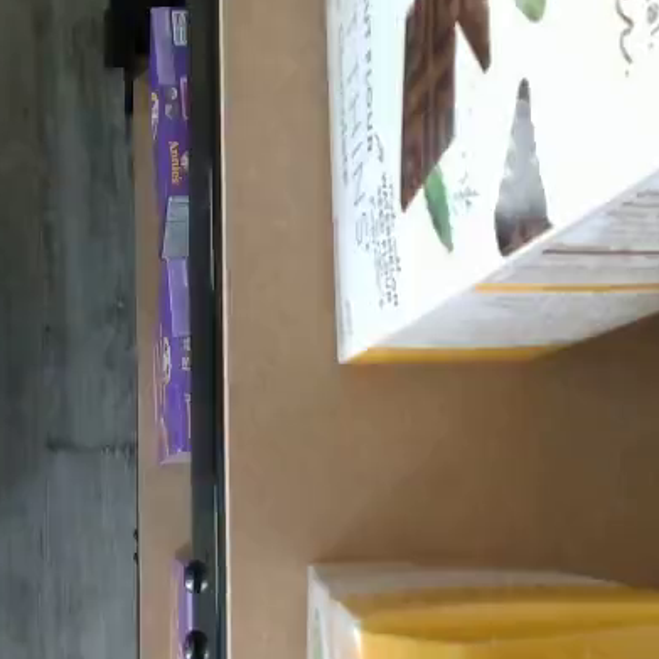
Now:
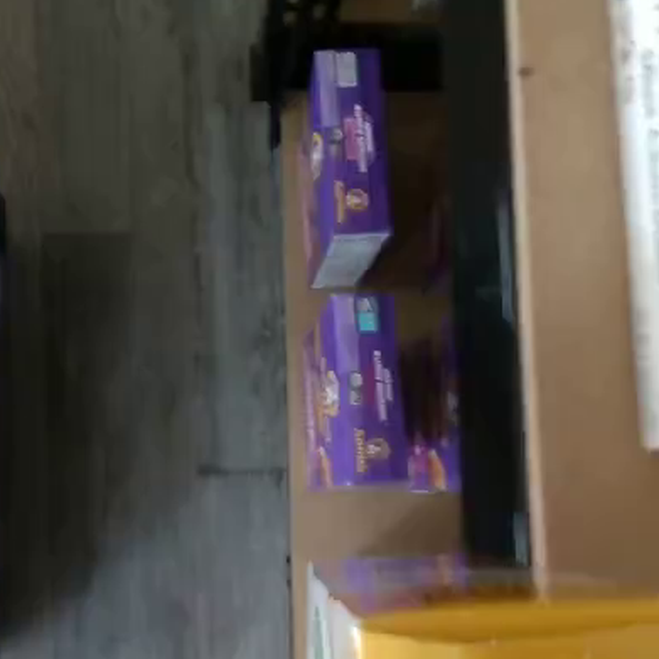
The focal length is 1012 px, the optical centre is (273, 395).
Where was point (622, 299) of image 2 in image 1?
[322, 209]
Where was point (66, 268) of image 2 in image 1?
out of view
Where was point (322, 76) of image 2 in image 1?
[157, 34]
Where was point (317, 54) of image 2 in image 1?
[153, 11]
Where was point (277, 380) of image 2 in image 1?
[130, 352]
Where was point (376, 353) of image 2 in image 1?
hidden
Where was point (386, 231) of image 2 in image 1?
hidden
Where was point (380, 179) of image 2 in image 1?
hidden
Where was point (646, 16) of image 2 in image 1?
out of view
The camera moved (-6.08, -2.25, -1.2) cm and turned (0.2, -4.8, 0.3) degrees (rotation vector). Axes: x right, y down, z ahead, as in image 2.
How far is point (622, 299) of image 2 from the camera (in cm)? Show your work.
Match in image 1: (322, 209)
Lens distortion: small
Corrected for the turn = (322, 209) rotated by (-0.2, 4.8, -0.3) degrees = (406, 211)
Shift in x = 406 - 622 = -216 px
Pixels from centre = 406 - 273 = 133 px
Depth = (focal length · move right - pixels from centre · move ahead) / shift = (1012 · (-6.08) - 133 · (-1.2)) / (-216) = (-6152.96 - (-159.6)) / (-216) = -5993.36 / (-216) = 27.7 cm
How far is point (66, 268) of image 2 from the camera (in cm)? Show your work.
Match in image 1: out of view, so can't triangulate
Estimated depth ≈ 100.4 cm
